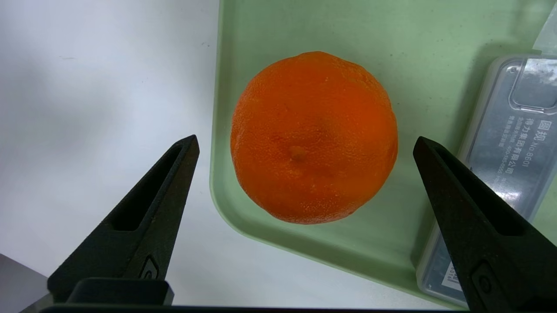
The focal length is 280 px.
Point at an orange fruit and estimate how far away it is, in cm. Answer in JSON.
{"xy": [314, 138], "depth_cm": 9.4}
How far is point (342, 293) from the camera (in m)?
0.19
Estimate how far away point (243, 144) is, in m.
0.11
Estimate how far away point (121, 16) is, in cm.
19.7
